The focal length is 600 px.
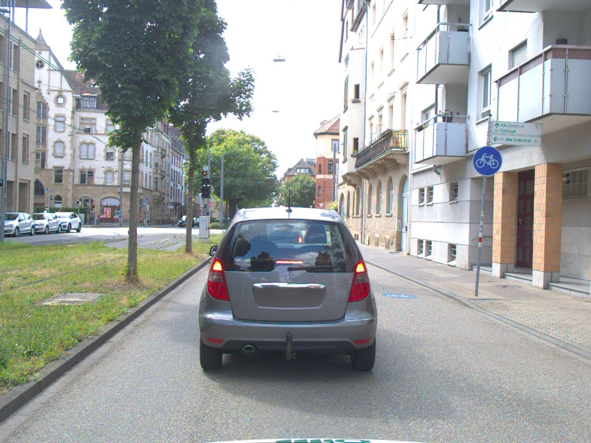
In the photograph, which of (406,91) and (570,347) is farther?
(406,91)

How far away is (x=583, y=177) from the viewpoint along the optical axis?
49.4ft

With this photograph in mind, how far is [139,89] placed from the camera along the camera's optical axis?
11105mm

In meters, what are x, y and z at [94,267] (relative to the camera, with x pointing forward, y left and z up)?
(15.71, 5.31, -1.17)

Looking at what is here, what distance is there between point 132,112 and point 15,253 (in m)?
11.9

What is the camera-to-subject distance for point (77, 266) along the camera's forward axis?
16449 mm

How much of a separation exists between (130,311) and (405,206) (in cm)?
2169

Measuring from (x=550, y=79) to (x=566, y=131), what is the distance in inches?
74.5

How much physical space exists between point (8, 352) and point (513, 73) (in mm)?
11755

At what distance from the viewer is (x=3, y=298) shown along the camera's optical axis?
394 inches

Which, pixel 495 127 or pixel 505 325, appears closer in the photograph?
pixel 505 325

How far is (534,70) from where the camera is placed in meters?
12.3

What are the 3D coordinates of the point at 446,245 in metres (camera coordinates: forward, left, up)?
(21.53, -5.43, -0.84)

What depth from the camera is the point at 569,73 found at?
11.5 m

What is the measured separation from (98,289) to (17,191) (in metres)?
40.0

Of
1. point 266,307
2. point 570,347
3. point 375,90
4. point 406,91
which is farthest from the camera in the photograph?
point 375,90

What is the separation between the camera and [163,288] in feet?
39.0

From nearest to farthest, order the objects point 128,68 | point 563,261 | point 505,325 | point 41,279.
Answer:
point 505,325, point 128,68, point 41,279, point 563,261

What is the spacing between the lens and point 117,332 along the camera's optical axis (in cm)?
780

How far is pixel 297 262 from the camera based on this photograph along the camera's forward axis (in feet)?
18.4

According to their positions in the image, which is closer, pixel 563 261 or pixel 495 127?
pixel 495 127

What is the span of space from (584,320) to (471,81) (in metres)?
11.4

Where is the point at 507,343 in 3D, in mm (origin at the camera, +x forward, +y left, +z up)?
(7821, -2774, -1522)
